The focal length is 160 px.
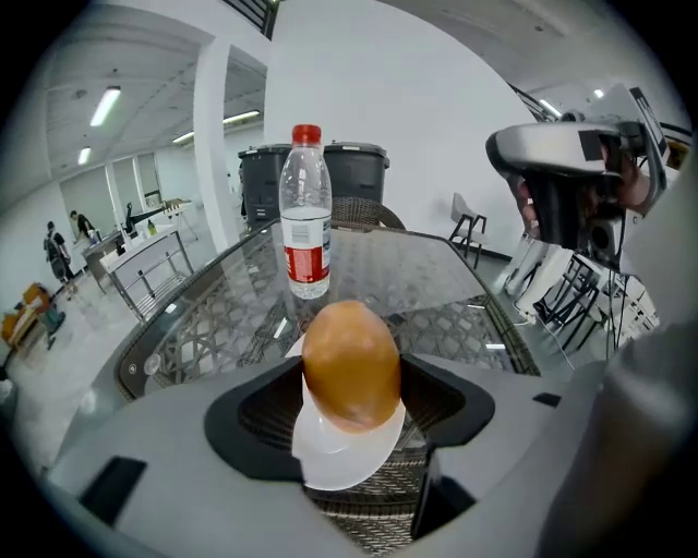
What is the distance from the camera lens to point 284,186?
0.156 m

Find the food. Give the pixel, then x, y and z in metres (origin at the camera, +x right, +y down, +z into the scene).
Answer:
[349,365], at (0.000, 0.046, 0.081)

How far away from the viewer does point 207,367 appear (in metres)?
0.146

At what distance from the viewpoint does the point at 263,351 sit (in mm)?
178

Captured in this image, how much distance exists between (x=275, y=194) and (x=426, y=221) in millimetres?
1872

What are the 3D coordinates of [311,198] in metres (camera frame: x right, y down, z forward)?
(-0.042, -0.087, 0.166)

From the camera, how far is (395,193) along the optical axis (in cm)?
191.2

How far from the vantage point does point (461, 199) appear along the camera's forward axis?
1.497m

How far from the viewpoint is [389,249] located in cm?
42.1

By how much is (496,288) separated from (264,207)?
108.70 inches

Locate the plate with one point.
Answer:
[338,458]

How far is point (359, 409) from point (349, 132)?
2.295 meters

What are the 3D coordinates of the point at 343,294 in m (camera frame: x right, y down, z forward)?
(-0.012, 0.027, 0.271)

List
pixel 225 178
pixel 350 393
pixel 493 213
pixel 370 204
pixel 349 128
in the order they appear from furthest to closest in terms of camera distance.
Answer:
pixel 493 213
pixel 349 128
pixel 225 178
pixel 370 204
pixel 350 393

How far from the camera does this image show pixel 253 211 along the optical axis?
1449 mm

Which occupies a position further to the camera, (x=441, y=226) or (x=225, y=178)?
(x=441, y=226)

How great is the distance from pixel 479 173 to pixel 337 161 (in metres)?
1.838

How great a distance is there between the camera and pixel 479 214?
1867mm

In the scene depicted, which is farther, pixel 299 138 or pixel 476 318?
pixel 476 318
